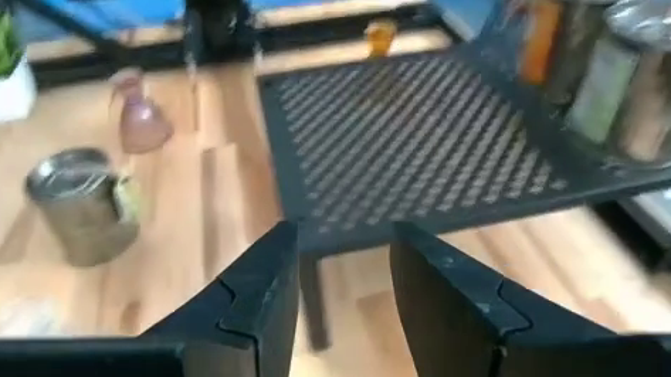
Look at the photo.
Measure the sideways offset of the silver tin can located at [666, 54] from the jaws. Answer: With respect to the gripper tips, the lateral displacement of the silver tin can located at [666, 54] is 19.7 cm right.
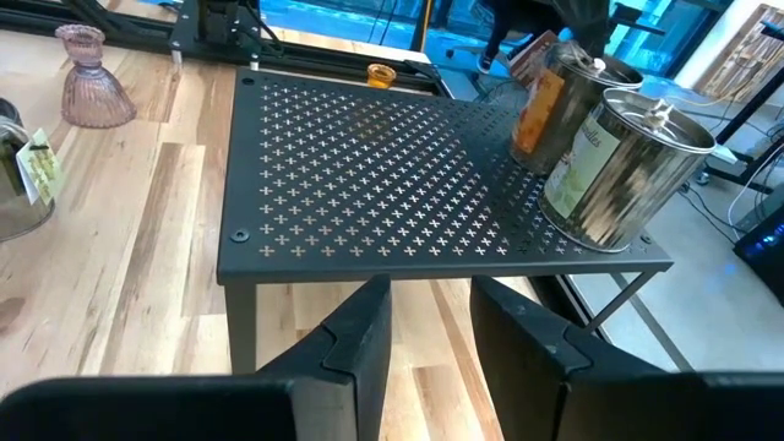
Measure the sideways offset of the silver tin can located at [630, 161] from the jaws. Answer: With respect to the gripper tips, the lateral displacement of the silver tin can located at [630, 161] is 13.2 cm right.
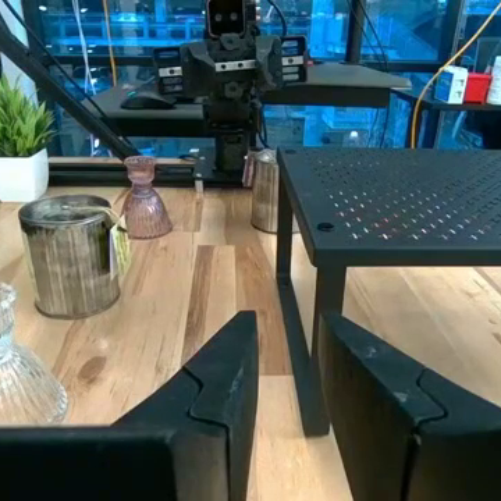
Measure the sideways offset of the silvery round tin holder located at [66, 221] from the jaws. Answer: With respect to the gripper tips, the lateral displacement of the silvery round tin holder located at [66, 221] is 16.3 cm left.
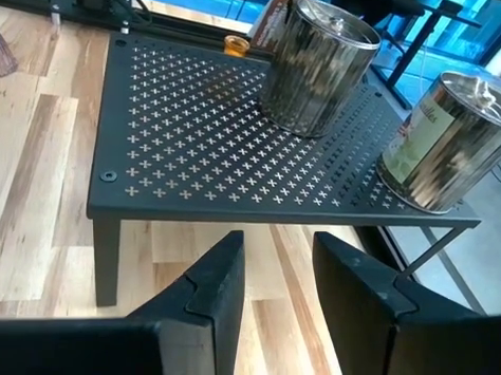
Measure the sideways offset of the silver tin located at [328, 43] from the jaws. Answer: With respect to the gripper tips, the lateral displacement of the silver tin located at [328, 43] is 4.6 cm right.
